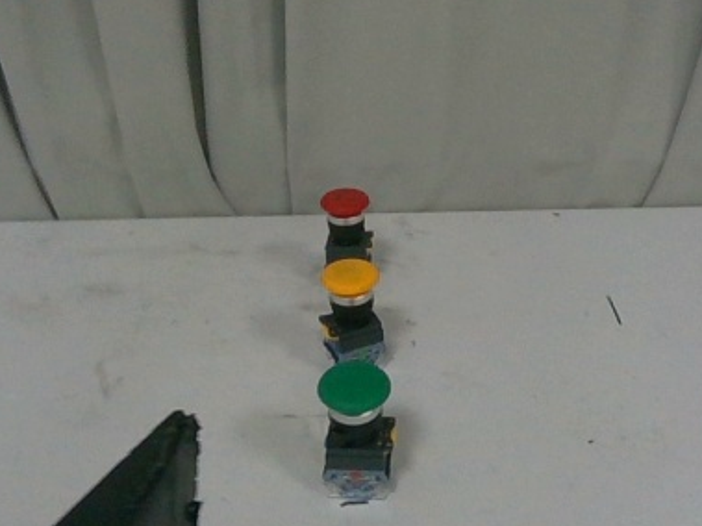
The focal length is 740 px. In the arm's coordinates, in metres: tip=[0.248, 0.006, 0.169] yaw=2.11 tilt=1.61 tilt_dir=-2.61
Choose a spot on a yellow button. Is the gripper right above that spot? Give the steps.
Yellow button: pixel (351, 276)
Going straight down, the gripper lands: below the picture
Gap right in the picture: about -0.025 m
Gap up in the picture: about 0.333 m
Picture right, in the arm's axes = (cos(yaw), sin(yaw)) = (cos(2.11), sin(2.11)) = (-0.513, 0.858)
Picture up, in the arm's axes = (-sin(yaw), cos(yaw)) = (-0.858, -0.513)
Move = gap right * picture right + gap up * picture up = -0.025 * (-0.513, 0.858) + 0.333 * (-0.858, -0.513) = (-0.273, -0.192) m
Target = tip + move = (0.248, 0.006) + (-0.273, -0.192) = (-0.025, -0.186) m
Length of the move = sqrt((-0.273)^2 + (-0.192)^2) = 0.334 m
Lined up (within 0.02 m)? 0.334 >= 0.02, so no
